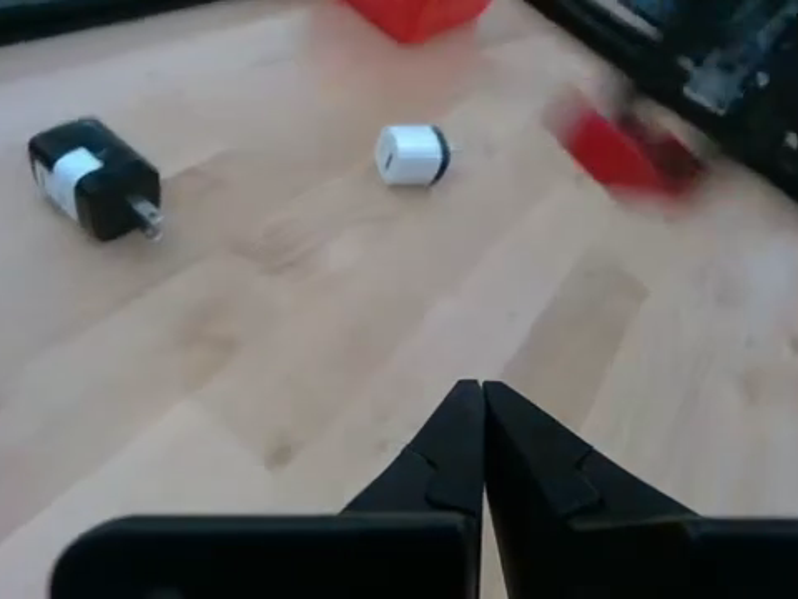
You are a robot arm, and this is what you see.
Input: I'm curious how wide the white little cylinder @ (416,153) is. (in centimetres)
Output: About 4.3 cm across.
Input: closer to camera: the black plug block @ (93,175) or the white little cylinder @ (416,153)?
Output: Going with the black plug block.
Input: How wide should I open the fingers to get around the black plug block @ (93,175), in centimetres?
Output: Somewhere near 3.8 cm.
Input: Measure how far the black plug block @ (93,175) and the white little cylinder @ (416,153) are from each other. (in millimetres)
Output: My estimate is 160 mm.
